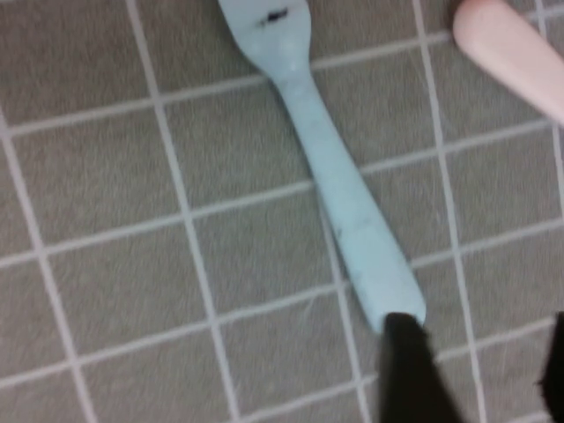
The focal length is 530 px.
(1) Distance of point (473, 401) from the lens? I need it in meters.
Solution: 0.227 meters
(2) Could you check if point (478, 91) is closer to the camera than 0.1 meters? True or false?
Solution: false
